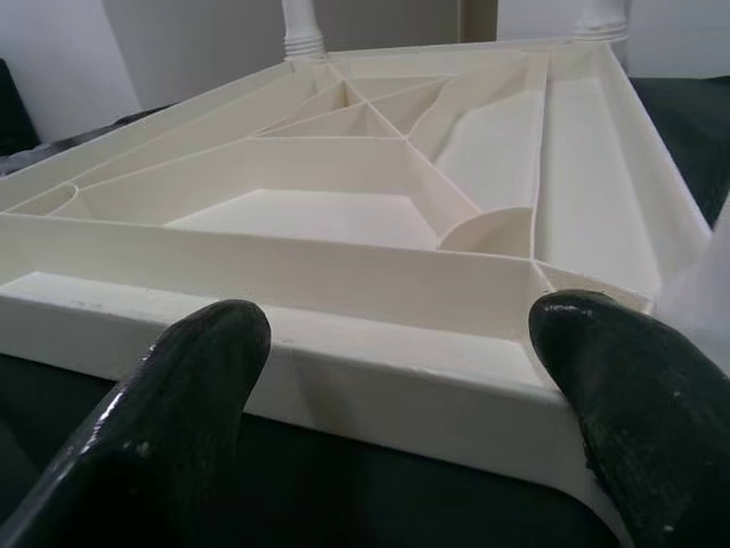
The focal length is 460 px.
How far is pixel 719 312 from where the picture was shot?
83mm

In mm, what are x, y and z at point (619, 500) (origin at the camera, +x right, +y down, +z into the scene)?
(39, 36, 69)

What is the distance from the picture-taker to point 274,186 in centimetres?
23.5

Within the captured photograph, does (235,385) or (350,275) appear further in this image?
(350,275)

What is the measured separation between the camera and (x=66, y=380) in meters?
0.140

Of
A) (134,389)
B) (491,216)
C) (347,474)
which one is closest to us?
(134,389)

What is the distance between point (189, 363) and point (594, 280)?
0.303 feet

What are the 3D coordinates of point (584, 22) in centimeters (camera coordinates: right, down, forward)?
(20.3, -22.7, 42.3)

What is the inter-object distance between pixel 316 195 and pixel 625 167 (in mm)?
133

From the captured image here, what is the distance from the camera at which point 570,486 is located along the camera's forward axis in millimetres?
96

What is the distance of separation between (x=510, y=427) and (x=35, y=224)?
170 millimetres

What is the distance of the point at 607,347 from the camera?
0.076m

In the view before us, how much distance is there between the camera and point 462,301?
11.5cm

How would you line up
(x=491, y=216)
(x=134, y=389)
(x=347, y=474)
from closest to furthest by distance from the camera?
(x=134, y=389) → (x=347, y=474) → (x=491, y=216)

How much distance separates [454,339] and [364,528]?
47mm

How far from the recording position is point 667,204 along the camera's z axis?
13.1 cm

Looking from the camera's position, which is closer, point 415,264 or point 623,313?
point 623,313

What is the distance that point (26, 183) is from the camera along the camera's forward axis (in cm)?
18.9

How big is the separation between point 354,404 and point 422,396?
0.70 inches

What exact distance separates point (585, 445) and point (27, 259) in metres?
0.189

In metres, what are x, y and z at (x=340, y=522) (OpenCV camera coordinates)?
(-0.005, 0.055, 0.099)

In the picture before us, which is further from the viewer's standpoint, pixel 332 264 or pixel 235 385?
pixel 332 264

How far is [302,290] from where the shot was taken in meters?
0.131
